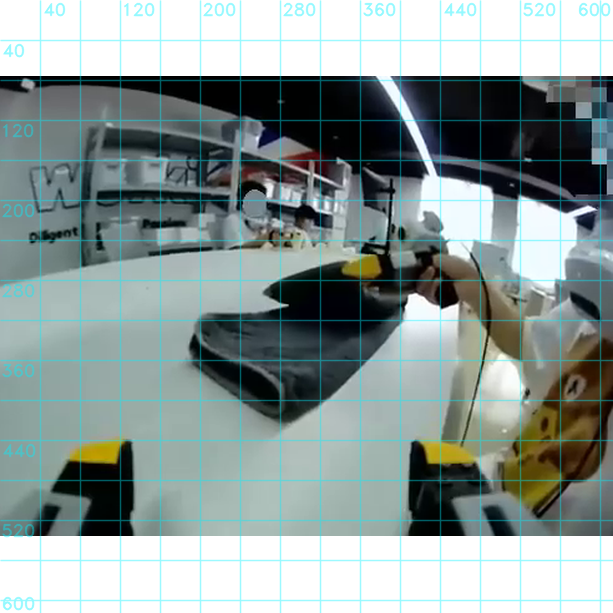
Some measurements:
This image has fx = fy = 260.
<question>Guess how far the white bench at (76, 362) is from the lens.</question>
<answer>8.5 inches</answer>
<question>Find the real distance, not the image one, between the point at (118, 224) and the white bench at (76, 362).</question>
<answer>86.9 inches</answer>
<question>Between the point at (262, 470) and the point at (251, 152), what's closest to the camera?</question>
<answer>The point at (262, 470)</answer>
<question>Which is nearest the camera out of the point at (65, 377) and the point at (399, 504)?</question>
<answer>The point at (399, 504)</answer>
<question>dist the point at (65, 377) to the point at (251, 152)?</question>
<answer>121.7 inches</answer>
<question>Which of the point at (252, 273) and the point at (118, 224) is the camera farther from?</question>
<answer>The point at (118, 224)</answer>
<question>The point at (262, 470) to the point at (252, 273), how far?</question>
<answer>26.7 inches</answer>
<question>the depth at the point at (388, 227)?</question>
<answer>88.8 inches</answer>
